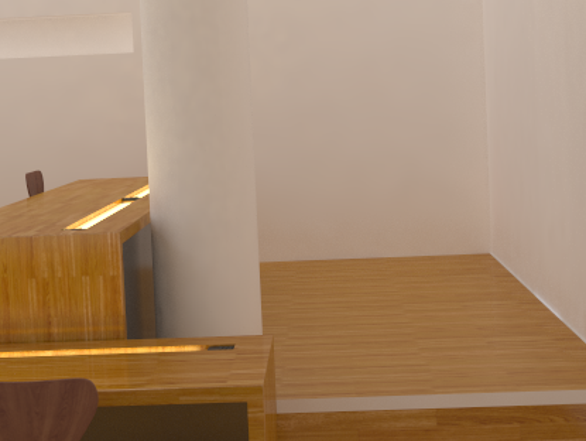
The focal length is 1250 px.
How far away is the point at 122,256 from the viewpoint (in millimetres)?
4441

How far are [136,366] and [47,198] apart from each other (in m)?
2.35

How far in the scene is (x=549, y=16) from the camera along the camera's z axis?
5.63 metres

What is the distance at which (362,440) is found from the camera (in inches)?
175

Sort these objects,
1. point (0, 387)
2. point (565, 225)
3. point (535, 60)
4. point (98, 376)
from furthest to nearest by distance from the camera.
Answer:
point (535, 60), point (565, 225), point (98, 376), point (0, 387)

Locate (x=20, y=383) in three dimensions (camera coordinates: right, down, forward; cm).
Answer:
(-74, 44, 340)

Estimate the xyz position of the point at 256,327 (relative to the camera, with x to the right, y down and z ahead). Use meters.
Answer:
(-0.15, 0.42, 4.98)

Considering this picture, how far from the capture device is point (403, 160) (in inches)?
315

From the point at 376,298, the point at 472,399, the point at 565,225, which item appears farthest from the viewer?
the point at 376,298

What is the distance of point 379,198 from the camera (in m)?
8.03

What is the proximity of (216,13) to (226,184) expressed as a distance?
2.16ft

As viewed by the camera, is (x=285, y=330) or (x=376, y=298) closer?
(x=285, y=330)

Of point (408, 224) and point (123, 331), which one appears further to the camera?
point (408, 224)

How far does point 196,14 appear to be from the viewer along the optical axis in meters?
4.74

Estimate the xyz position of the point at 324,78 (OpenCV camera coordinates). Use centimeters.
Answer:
(20, -91, 796)

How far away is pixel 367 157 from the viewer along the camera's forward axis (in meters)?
8.01

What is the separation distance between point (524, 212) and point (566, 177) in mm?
1212

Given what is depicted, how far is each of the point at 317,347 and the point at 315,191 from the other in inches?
111

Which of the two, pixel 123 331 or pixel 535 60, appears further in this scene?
pixel 535 60

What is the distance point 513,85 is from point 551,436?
9.24ft

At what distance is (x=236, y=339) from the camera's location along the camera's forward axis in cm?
433

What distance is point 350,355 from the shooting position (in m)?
5.11

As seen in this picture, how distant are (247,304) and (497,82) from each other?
3040 mm
